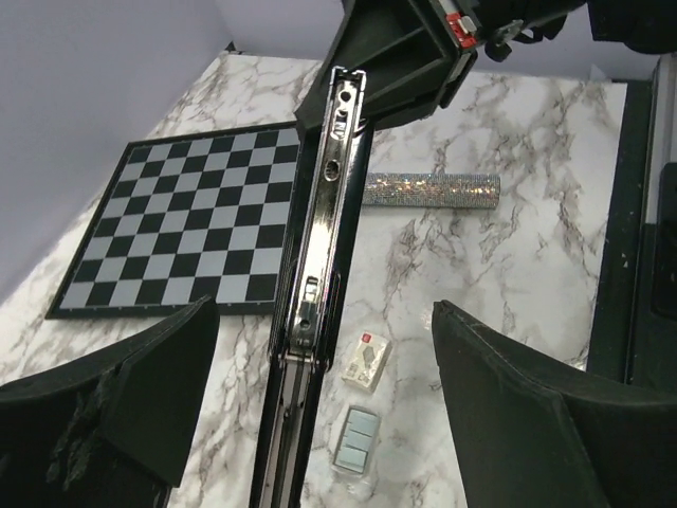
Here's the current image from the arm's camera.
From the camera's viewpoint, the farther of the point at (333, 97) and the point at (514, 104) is the point at (514, 104).
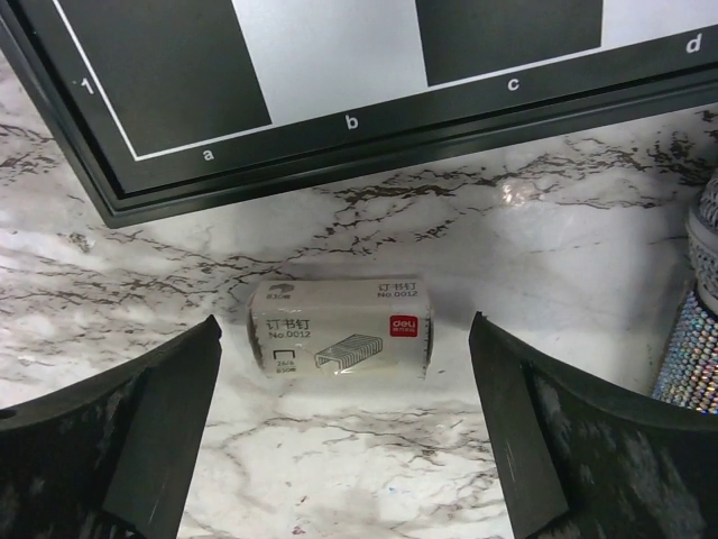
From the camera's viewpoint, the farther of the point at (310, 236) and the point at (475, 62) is the point at (310, 236).
